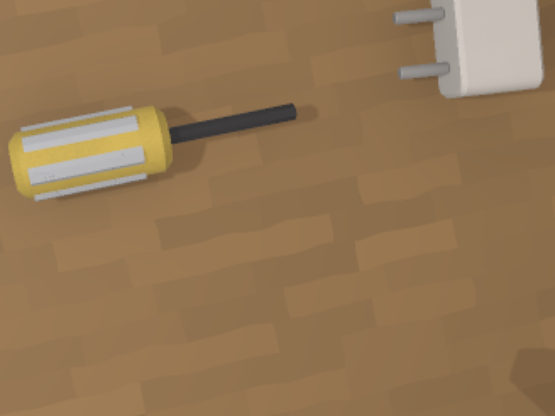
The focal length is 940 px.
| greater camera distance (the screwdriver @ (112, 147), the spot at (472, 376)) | The spot at (472, 376). |
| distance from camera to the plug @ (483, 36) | 332 millimeters. |
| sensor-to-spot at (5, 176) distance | 321 millimeters. |
